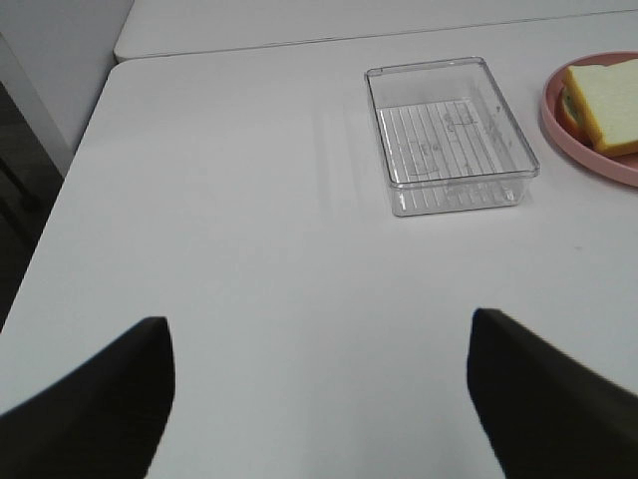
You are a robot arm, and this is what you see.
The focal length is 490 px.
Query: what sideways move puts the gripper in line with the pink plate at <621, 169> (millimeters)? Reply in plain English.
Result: The lateral offset of the pink plate at <621, 169> from the gripper fingertips is 287 mm to the right.
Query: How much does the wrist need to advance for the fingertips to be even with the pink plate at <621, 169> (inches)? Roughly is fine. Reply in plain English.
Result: For the fingertips to be even with the pink plate at <621, 169>, the arm must advance 13 in.
